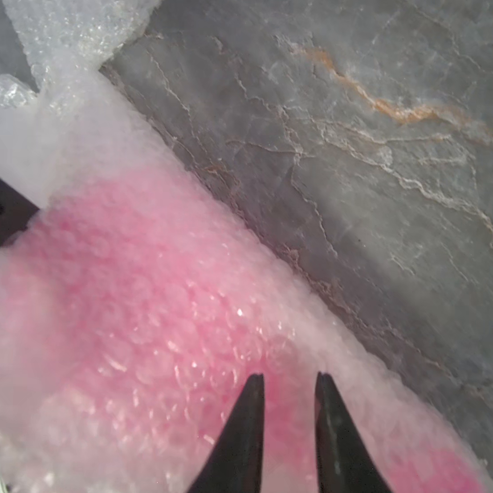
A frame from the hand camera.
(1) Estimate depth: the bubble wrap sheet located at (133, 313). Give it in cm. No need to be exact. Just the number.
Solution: 10
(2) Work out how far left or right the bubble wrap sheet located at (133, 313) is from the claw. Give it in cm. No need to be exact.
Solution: left by 5
